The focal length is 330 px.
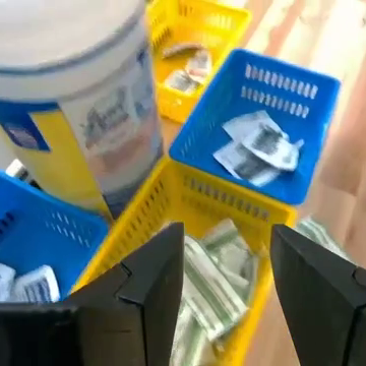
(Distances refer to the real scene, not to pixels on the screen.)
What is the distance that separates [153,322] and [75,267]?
23.4 centimetres

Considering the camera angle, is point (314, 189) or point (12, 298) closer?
point (12, 298)

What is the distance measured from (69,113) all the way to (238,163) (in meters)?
0.189

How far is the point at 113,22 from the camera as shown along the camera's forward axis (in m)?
0.149

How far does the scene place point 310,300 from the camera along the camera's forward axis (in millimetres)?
77

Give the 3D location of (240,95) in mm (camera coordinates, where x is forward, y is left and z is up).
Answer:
(365, -64, 98)

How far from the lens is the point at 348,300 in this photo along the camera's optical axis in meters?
0.060

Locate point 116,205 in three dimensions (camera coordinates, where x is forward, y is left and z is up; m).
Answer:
(0.253, 0.050, -0.017)

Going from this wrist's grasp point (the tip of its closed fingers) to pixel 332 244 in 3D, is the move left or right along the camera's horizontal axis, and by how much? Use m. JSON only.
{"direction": "right", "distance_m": 0.114}

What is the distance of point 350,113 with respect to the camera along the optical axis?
359 millimetres

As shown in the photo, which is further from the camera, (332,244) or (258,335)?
(332,244)

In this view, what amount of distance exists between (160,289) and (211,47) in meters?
0.390

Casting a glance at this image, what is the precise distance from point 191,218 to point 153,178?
0.060m

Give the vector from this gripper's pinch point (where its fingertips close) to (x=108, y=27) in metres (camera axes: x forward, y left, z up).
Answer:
(0.039, 0.050, 0.089)

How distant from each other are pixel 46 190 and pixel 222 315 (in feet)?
0.510

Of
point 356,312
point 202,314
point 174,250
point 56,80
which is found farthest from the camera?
point 202,314

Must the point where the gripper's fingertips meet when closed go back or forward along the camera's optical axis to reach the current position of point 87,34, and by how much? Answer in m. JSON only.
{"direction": "forward", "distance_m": 0.034}

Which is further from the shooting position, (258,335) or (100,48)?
(258,335)

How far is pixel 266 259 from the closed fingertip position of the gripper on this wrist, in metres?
0.140

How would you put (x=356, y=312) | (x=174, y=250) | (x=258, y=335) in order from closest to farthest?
(x=356, y=312), (x=174, y=250), (x=258, y=335)

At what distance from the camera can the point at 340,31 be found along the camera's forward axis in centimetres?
43.3

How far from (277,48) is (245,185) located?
25.6 cm

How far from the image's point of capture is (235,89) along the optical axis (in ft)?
1.179

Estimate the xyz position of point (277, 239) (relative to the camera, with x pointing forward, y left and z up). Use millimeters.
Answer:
(100, -29, -17)

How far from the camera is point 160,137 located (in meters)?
0.253

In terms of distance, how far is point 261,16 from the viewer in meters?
0.454

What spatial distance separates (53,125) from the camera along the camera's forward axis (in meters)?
0.173
